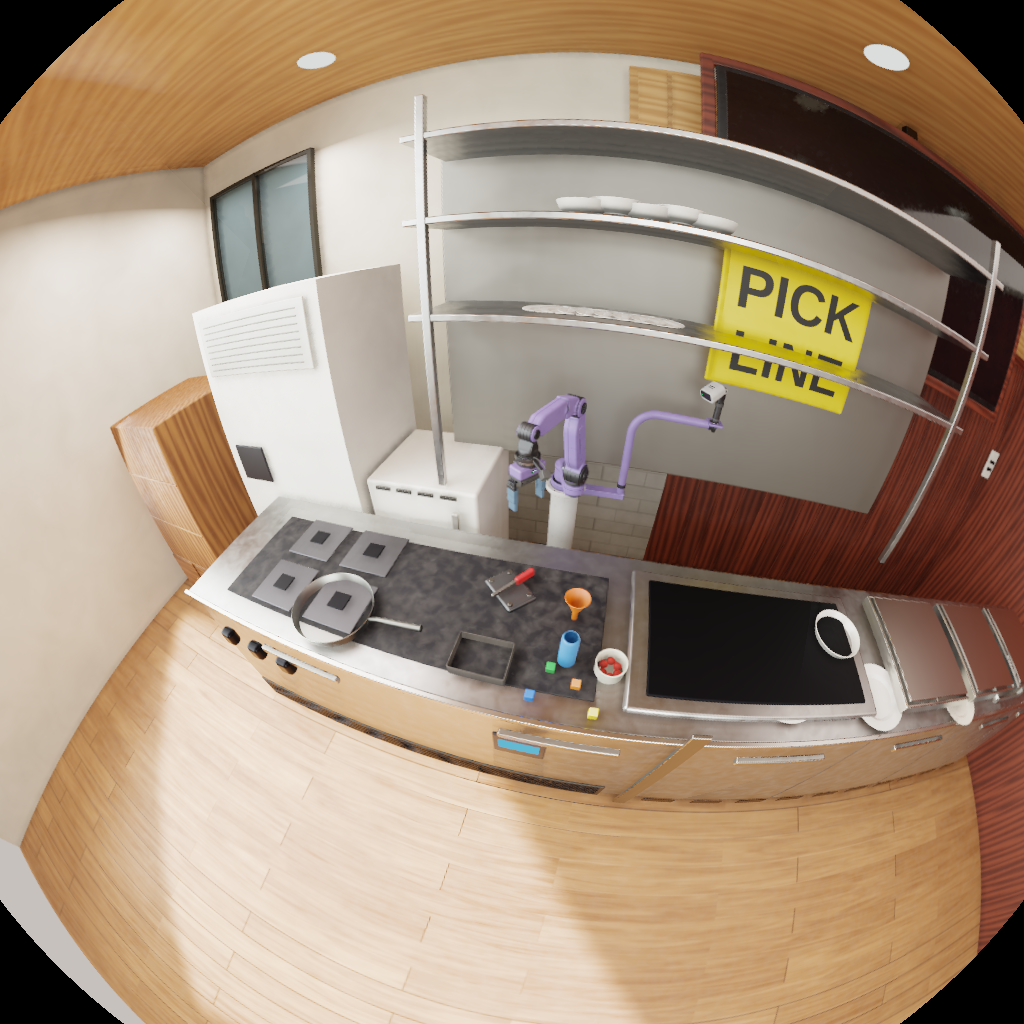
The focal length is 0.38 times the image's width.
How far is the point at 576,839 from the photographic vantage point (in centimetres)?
123.3

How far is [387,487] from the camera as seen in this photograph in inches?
61.31

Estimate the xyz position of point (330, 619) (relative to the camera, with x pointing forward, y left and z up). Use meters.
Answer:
(1.149, 0.599, -0.355)

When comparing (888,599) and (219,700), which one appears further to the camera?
(219,700)

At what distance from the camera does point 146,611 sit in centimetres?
191.1

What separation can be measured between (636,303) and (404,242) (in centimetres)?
133.5

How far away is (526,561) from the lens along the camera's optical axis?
140.3cm

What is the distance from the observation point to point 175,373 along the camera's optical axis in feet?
6.37

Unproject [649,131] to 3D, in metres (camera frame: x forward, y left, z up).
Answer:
(0.628, -0.367, 1.017)

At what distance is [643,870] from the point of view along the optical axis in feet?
3.54

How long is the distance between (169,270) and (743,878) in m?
4.85

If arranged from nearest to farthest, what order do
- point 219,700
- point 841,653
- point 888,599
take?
point 841,653 < point 888,599 < point 219,700

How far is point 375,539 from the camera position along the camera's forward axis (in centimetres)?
146.3

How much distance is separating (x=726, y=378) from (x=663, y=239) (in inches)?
22.14

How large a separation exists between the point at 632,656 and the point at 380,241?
7.623 ft

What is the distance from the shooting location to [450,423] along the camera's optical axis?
235.7 cm

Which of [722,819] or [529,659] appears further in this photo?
[722,819]

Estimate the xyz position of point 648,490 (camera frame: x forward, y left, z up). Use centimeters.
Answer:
(226.1, -83.2, 13.1)

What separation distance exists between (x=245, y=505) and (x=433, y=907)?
7.750ft

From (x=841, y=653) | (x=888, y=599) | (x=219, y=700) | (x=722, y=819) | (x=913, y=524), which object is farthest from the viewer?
(x=913, y=524)

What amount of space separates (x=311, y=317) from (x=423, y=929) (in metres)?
2.41

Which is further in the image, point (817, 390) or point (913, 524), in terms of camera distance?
point (913, 524)

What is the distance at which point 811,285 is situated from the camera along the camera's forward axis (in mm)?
900
